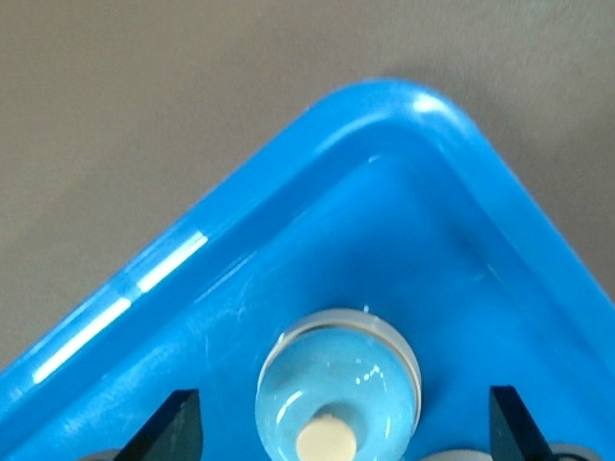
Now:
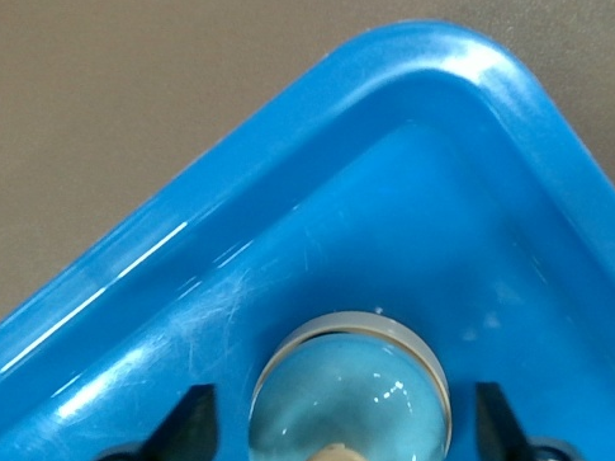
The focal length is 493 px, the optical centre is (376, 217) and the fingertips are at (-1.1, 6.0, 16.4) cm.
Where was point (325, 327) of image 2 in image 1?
[317, 322]
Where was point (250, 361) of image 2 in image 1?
[256, 351]
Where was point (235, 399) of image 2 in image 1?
[242, 383]
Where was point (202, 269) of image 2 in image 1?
[214, 279]
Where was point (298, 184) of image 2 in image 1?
[290, 208]
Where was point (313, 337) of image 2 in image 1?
[307, 331]
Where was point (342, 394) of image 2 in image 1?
[330, 376]
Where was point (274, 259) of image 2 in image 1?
[272, 268]
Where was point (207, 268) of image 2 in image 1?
[218, 277]
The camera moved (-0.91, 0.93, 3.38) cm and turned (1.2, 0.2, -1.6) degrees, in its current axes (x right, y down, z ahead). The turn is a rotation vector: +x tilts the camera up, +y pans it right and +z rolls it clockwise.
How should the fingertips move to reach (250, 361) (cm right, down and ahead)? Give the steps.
In image 1: (256, 351)
Lens distortion: small
Corrected for the turn = (256, 351) rotated by (-1.2, -0.2, 1.6) degrees = (250, 359)
Parallax in y = 359 − 361 = -2 px, too small to triangulate
Depth by eye ≈ 16.6 cm
Right of the camera = (x − centre x) × depth ÷ focal length = (250 − 376) × 16.6 ÷ 493 = -4.2 cm
Down from the camera = (y − centre y) × depth ÷ focal length = (361 − 217) × 16.6 ÷ 493 = 4.8 cm
From the fingertips = (right, down, depth) − fingertips = (-4.2, 4.8, 16.6) − (-1.1, 6.0, 16.4) = (-3.1, -1.2, 0.2) cm
Between the fingers? maybe
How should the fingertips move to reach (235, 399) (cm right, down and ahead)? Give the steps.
In image 1: (242, 383)
Lens distortion: small
Corrected for the turn = (242, 383) rotated by (-1.2, -0.2, 1.6) degrees = (234, 391)
Parallax in y = 391 − 399 = -8 px, too small to triangulate
Depth by eye ≈ 16.8 cm
Right of the camera = (x − centre x) × depth ÷ focal length = (235 − 376) × 16.8 ÷ 493 = -4.8 cm
Down from the camera = (y − centre y) × depth ÷ focal length = (399 − 217) × 16.8 ÷ 493 = 6.2 cm
From the fingertips = (right, down, depth) − fingertips = (-4.8, 6.2, 16.8) − (-1.1, 6.0, 16.4) = (-3.7, 0.2, 0.4) cm
Between the fingers? maybe
